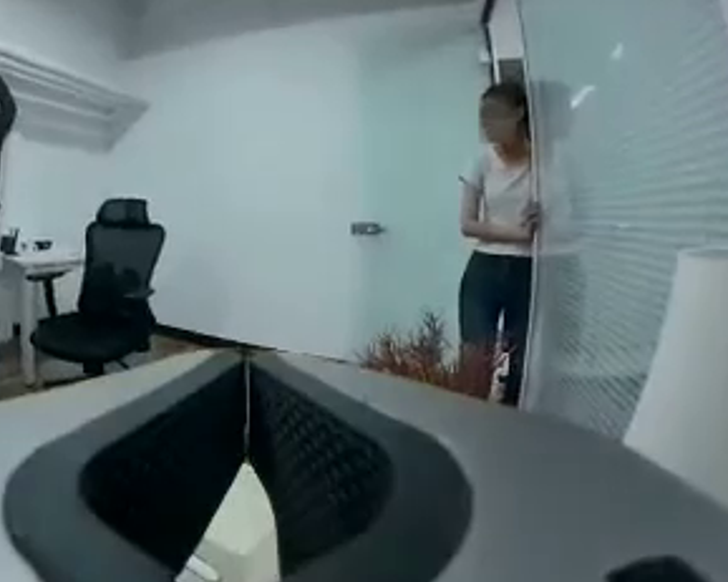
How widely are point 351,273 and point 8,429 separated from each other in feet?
8.33

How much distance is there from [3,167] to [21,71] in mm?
766

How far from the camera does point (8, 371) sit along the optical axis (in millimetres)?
1836

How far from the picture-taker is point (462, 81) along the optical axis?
7.351 ft

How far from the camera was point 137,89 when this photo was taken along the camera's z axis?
8.715 feet

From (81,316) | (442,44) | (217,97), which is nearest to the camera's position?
(81,316)

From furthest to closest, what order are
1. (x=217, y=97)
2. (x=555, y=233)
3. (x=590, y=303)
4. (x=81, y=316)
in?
(x=217, y=97), (x=81, y=316), (x=555, y=233), (x=590, y=303)

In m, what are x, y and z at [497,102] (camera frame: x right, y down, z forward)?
(0.556, -0.691, 1.394)

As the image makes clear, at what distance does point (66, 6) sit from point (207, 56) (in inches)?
53.94

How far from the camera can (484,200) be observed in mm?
1564

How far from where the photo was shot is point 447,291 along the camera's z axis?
8.158ft

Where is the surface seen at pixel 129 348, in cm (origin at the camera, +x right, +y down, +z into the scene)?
(-112.3, 35.2, 171.4)

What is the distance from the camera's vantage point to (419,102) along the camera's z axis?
2.31 m

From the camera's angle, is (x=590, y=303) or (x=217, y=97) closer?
(x=590, y=303)

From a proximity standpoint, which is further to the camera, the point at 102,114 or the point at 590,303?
the point at 102,114

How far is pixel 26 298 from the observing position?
176.7cm

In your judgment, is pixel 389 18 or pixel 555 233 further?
pixel 389 18

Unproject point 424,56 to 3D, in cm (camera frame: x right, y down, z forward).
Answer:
(47.8, -148.4, 225.2)

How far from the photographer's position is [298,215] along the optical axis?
258.8cm

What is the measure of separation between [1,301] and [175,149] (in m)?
1.88

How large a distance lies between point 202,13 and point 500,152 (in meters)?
2.74

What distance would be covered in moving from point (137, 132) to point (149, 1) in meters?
1.39

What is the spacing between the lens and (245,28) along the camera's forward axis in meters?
2.41
